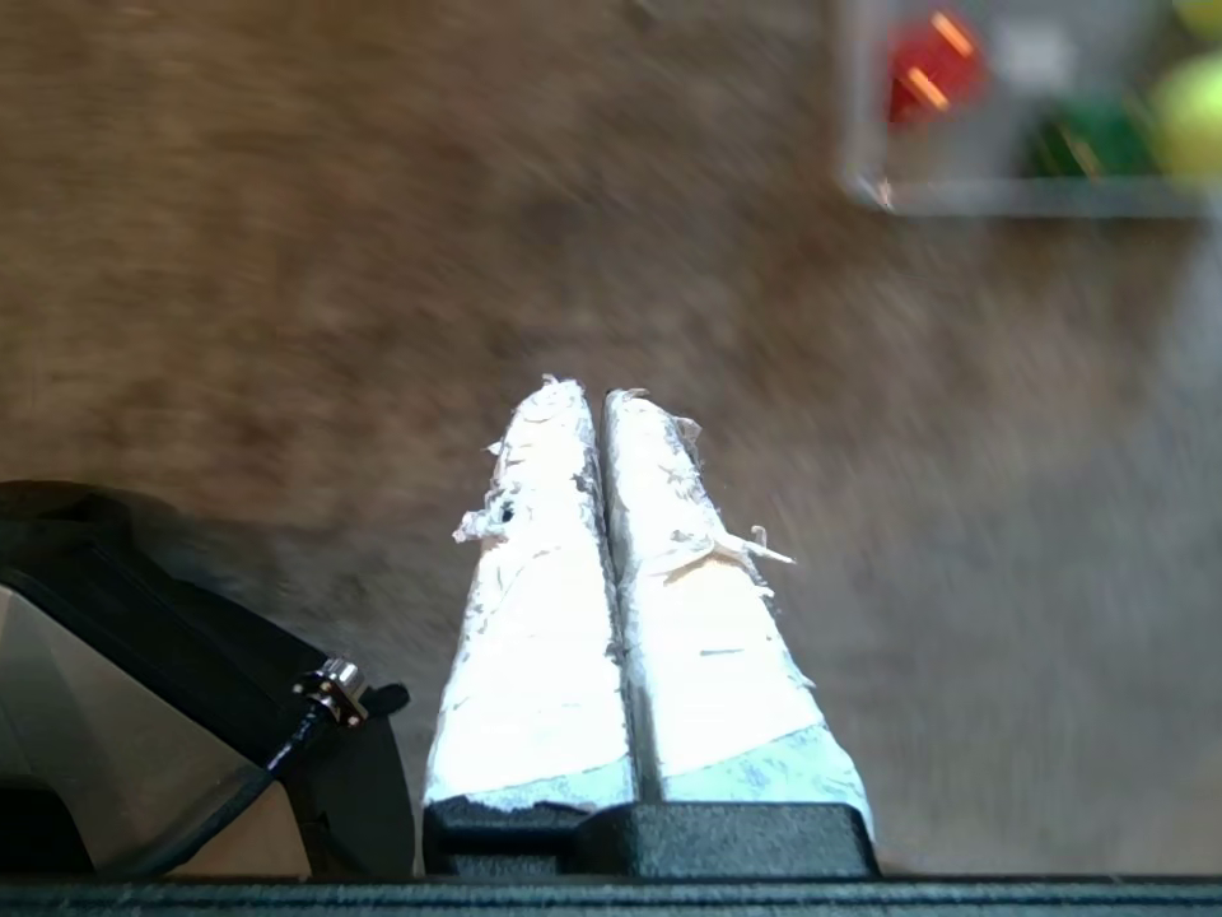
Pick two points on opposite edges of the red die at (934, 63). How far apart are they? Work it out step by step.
True span ≈ 5.3 cm
Endpoints: (888, 86), (978, 43)
Apparent span = √((978 - 888)² + (86 - 43)²) = 100 px
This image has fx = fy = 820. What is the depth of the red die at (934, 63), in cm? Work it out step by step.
Depth = focal length × true span / apparent span = 820 × 5.3 / 100 = 43.5 cm
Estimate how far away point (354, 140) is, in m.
0.522
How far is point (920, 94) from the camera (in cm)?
45.8
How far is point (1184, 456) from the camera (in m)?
0.559
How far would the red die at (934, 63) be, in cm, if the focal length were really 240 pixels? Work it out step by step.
Depth = focal length × true span / apparent span = 240 × 5.3 / 100 = 12.7 cm
